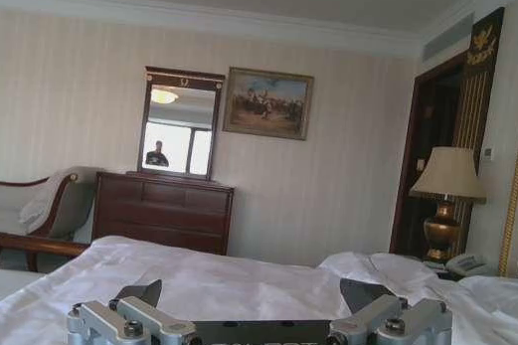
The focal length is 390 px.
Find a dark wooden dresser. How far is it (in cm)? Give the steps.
Pixel: (165, 211)
Edge pixels: (95, 203), (229, 219)
Apparent size = √((229 - 95)² + (219 - 203)²) = 135 px
Actual size ≈ 112.5 cm
Depth = focal length · actual size / apparent size = 390 · 112.5 / 135 = 325.0 cm
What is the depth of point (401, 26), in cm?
348.7
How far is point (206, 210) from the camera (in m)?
3.265
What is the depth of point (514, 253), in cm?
207.7
